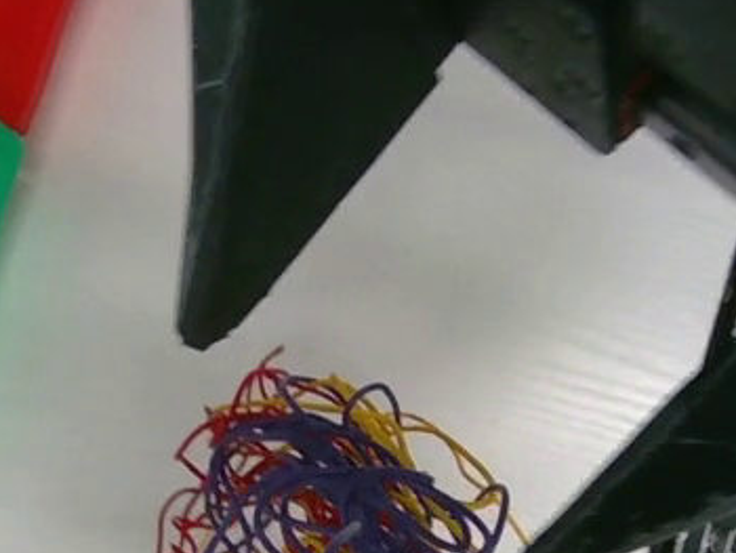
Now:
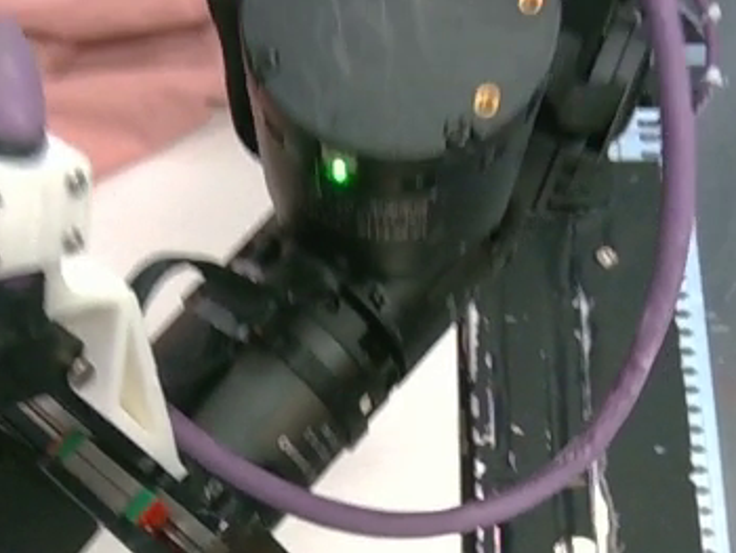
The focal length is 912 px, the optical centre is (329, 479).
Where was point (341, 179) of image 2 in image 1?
out of view
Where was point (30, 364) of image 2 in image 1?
moved
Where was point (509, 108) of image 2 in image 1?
moved
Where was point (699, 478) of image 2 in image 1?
out of view
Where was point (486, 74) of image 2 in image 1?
out of view
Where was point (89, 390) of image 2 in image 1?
out of view
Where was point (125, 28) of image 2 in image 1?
out of view
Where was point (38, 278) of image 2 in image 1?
out of view
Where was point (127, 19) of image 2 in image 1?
out of view
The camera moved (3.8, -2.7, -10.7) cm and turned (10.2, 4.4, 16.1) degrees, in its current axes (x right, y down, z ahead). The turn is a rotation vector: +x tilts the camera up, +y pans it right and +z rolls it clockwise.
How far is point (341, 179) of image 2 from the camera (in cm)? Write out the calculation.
In image 1: out of view, so can't triangulate
Depth by eye ≈ 16.4 cm
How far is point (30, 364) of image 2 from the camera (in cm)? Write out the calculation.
In image 1: it moved, so can't triangulate
Depth by eye ≈ 15.1 cm
